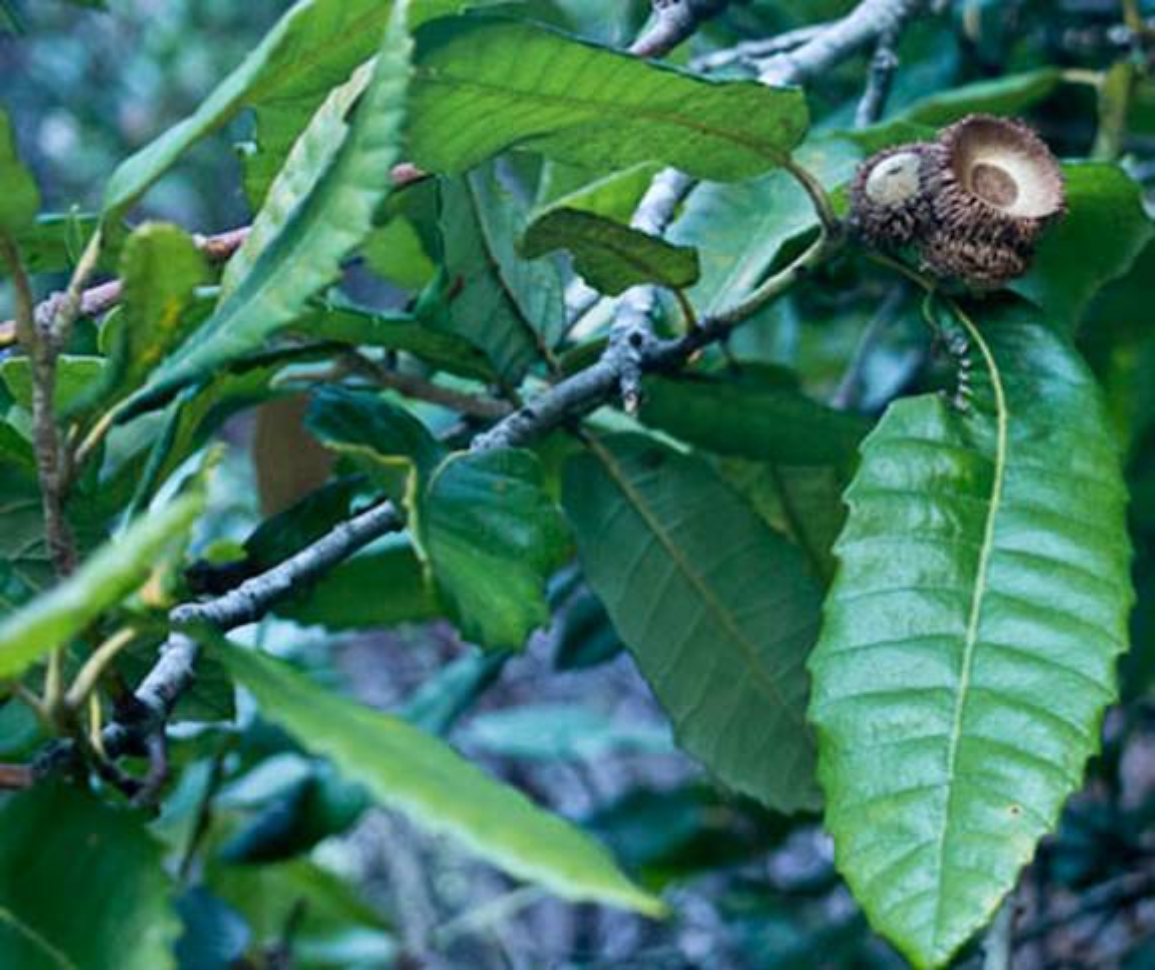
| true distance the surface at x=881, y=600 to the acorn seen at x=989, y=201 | 2.9 in. |
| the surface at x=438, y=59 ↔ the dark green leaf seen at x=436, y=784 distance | 5.4 in. |
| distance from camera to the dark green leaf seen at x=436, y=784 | 13.2 in. |
